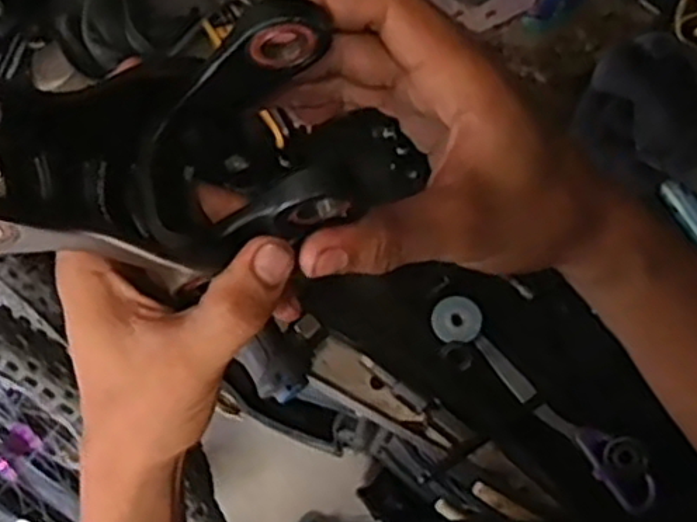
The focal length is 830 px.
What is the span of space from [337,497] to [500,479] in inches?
33.65

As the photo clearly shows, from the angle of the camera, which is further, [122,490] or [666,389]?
[666,389]

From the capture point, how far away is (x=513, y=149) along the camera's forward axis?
30.9 cm

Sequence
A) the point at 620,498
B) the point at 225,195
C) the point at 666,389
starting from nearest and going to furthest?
1. the point at 225,195
2. the point at 666,389
3. the point at 620,498

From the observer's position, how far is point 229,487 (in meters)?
1.449

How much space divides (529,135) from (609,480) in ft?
1.227

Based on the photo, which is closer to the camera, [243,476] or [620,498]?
[620,498]

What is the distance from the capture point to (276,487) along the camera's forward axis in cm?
144.2

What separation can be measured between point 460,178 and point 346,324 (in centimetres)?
31.9

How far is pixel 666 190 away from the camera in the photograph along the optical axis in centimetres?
66.6

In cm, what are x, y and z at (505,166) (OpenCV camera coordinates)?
(5.7, -3.5, 31.0)

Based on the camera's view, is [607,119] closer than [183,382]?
No

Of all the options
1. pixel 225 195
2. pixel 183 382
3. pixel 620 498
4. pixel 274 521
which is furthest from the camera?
pixel 274 521

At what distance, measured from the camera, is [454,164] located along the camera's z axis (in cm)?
31.5

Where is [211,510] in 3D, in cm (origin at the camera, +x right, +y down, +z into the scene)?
(-16.0, 29.2, 96.4)

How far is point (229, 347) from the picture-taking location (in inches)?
11.49

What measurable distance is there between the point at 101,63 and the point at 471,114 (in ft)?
1.400

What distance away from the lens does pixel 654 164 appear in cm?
63.0

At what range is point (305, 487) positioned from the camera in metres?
1.432

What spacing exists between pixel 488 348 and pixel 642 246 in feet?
0.953

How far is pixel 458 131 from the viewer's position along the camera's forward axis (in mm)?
311

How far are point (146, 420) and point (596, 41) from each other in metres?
0.543

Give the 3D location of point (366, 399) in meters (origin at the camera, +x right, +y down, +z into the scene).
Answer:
(0.013, 0.103, 0.622)
